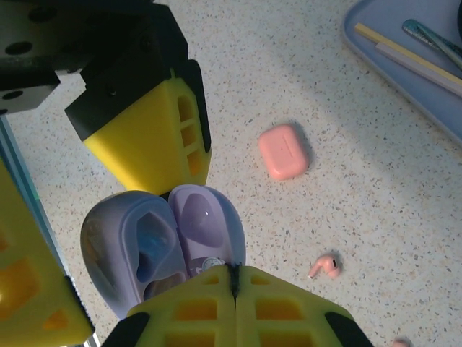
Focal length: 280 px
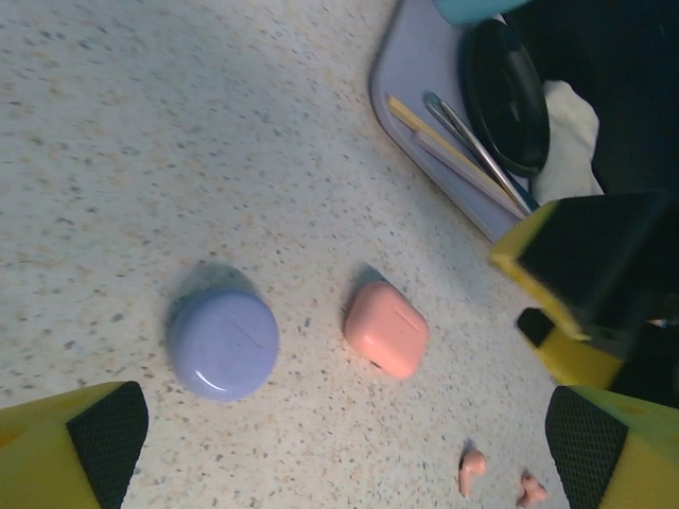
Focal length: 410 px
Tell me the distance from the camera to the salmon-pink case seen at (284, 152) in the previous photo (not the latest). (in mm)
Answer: Roughly 300 millimeters
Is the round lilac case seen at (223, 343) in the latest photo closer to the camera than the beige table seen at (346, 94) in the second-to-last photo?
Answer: Yes
